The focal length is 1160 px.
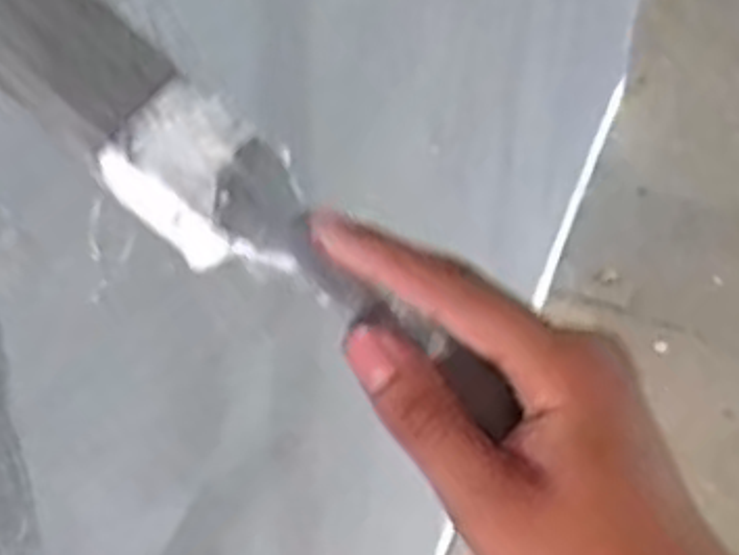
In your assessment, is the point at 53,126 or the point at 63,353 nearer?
the point at 53,126

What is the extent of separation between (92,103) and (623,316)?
2.078 metres

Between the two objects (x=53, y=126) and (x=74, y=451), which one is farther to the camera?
(x=74, y=451)

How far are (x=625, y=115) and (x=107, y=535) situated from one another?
2214mm

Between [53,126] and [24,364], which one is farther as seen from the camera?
[24,364]

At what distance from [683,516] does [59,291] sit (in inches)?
11.59

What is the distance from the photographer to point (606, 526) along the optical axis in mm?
332

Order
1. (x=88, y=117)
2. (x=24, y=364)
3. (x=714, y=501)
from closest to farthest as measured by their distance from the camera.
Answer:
(x=88, y=117) → (x=24, y=364) → (x=714, y=501)

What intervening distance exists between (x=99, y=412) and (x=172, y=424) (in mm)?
113

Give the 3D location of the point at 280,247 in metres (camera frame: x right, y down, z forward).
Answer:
(-0.026, -0.009, 0.343)

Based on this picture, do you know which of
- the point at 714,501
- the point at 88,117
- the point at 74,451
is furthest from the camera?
the point at 714,501

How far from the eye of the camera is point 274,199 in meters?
0.348

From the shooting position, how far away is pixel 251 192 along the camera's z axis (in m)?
0.345

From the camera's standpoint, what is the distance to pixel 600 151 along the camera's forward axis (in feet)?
8.237

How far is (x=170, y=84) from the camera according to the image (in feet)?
1.126

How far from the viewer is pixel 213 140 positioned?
1.126 feet

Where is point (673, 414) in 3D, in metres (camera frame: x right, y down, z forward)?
(0.544, 0.245, 2.077)

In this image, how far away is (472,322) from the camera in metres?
0.340

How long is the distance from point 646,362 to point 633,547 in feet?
6.362

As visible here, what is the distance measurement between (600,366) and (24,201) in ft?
0.832

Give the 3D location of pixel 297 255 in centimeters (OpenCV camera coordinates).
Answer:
(-2.1, -0.7, 34.6)

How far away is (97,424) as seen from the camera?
593mm

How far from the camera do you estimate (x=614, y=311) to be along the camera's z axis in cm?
232.0
